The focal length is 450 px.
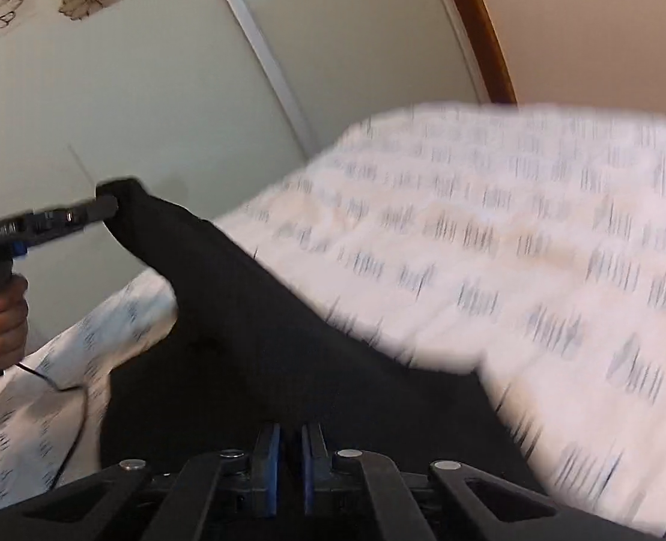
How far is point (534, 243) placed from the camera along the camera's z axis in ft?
1.002

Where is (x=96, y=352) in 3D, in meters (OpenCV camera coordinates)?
(-0.253, 0.083, 0.429)

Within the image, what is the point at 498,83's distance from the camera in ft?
4.527

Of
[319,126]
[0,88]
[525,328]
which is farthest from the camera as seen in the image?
[319,126]

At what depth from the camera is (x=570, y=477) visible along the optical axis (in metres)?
0.162

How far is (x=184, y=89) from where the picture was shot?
87.3 cm

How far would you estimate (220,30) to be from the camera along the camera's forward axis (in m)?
0.886

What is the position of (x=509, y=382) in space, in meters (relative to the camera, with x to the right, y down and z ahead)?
(0.094, 0.056, 0.220)

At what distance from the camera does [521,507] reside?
7.0 cm

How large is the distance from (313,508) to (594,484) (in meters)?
0.140

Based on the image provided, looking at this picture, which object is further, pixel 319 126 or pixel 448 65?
pixel 448 65

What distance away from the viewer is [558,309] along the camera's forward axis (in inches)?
9.66

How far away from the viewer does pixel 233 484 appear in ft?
0.277

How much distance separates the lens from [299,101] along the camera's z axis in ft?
3.365

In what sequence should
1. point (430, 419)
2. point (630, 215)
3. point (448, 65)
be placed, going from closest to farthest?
point (430, 419) < point (630, 215) < point (448, 65)

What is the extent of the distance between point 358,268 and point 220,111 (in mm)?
706

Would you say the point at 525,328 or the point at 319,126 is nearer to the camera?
the point at 525,328

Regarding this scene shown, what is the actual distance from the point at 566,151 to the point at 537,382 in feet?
0.973

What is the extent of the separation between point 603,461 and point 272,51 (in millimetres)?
1033

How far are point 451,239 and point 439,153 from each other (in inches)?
7.71

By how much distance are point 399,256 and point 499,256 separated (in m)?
0.085

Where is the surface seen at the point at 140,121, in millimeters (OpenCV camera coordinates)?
(-387, -319, 837)

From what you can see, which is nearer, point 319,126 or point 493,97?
point 319,126
